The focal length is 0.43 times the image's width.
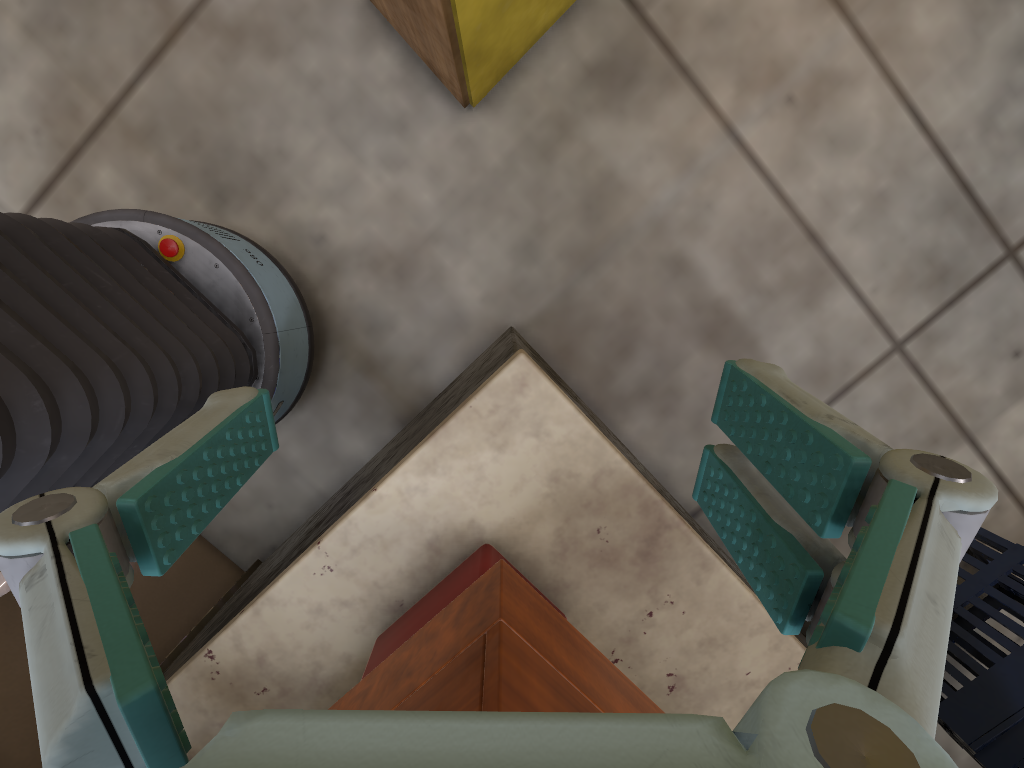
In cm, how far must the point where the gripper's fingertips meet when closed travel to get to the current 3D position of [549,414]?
30.2

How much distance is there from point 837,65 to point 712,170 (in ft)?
1.113

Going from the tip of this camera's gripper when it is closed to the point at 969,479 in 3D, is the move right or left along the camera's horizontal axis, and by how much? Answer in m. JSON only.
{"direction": "right", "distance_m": 0.077}

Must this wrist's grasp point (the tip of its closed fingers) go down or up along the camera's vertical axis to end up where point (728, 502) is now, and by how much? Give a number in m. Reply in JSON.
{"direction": "down", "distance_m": 0.019}

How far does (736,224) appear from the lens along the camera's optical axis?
1.089 metres

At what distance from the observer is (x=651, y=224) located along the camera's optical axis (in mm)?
1086

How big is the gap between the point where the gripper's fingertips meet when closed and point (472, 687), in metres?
0.212

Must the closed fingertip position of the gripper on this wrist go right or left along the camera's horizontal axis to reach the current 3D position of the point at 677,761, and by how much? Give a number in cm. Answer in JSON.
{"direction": "right", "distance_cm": 1.8}

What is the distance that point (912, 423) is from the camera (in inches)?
46.89

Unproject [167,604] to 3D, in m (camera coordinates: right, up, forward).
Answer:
(-0.769, -0.492, 1.034)

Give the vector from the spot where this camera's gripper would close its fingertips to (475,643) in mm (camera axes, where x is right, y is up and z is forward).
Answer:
(-19, -156, 169)

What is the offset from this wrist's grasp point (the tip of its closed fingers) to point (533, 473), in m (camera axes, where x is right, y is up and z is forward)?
(0.025, -0.074, 0.310)

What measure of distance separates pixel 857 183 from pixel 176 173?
1.564 metres

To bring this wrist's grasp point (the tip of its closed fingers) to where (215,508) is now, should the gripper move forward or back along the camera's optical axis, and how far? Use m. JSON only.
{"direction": "back", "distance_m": 0.027}

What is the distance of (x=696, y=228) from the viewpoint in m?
1.090

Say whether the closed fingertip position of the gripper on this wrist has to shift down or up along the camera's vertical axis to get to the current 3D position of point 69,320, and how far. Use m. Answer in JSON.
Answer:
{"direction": "up", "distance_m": 0.092}

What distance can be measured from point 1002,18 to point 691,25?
682 mm

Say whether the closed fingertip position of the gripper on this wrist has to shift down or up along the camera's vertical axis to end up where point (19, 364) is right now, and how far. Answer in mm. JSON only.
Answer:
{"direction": "up", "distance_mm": 32}

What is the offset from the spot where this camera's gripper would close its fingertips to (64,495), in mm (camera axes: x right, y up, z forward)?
(-71, -8, -51)

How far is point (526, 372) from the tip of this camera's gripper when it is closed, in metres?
0.292
